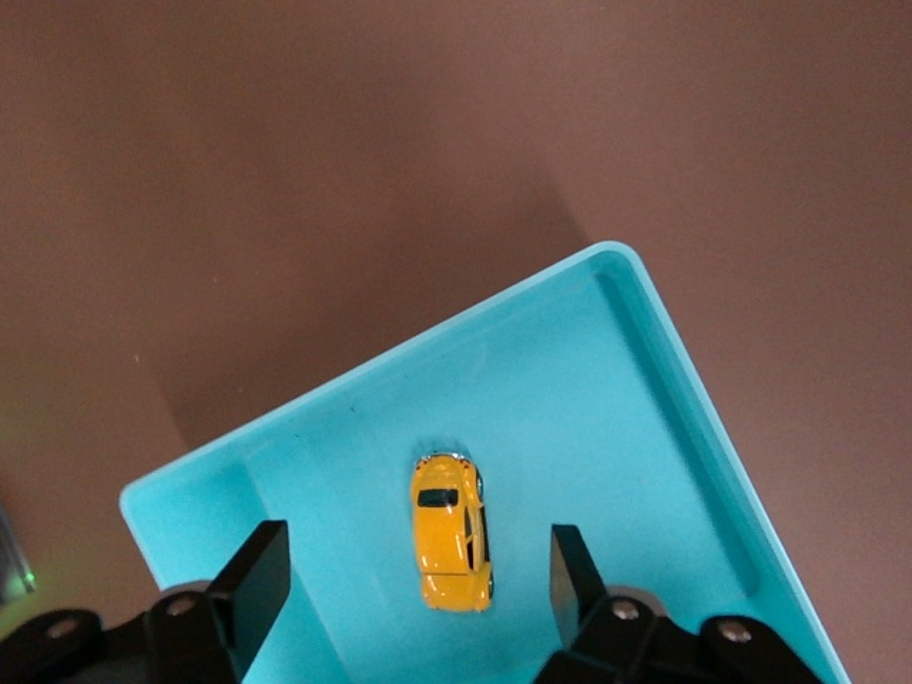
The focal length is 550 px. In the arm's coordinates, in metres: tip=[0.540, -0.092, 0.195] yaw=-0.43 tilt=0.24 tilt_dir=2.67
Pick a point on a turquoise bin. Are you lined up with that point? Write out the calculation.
Turquoise bin: pixel (565, 384)
Spot straight below the gripper: (515, 403)
Gap right in the image ≈ 0.032 m
Gap up in the image ≈ 0.014 m
Image right, in the arm's axes = (cos(yaw), sin(yaw)) = (cos(-0.43), sin(-0.43)) = (0.909, -0.417)
Image up, in the arm's axes = (-sin(yaw), cos(yaw)) = (0.417, 0.909)
Move = gap right × image right + gap up × image up = 0.032 × (0.909, -0.417) + 0.014 × (0.417, 0.909) = (0.035, -0.001) m
Goal = tip + move = (0.540, -0.092) + (0.035, -0.001) = (0.575, -0.093) m
Distance to move = √(0.035² + (-0.001)²) = 0.035 m
Lined up (within 0.02 m)? 0.035 ≥ 0.02, so no
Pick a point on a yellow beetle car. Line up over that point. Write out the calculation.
Yellow beetle car: pixel (448, 488)
Spot straight below the gripper: (515, 403)
Gap right in the image ≈ -0.038 m
Gap up in the image ≈ -0.048 m
Image right, in the arm's axes = (cos(yaw), sin(yaw)) = (cos(-0.43), sin(-0.43)) = (0.909, -0.417)
Image up, in the arm's axes = (-sin(yaw), cos(yaw)) = (0.417, 0.909)
Move = gap right × image right + gap up × image up = -0.038 × (0.909, -0.417) + (-0.048) × (0.417, 0.909) = (-0.055, -0.028) m
Goal = tip + move = (0.540, -0.092) + (-0.055, -0.028) = (0.485, -0.120) m
Distance to move = √((-0.055)² + (-0.028)²) = 0.062 m
Lined up before the move (within 0.02 m)? 0.062 ≥ 0.02, so no
